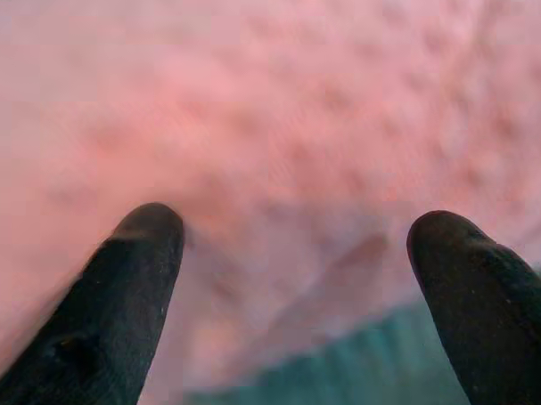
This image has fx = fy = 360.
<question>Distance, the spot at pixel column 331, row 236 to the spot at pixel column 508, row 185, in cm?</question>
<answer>6.6 cm</answer>
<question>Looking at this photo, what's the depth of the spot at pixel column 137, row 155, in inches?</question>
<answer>4.1 in</answer>
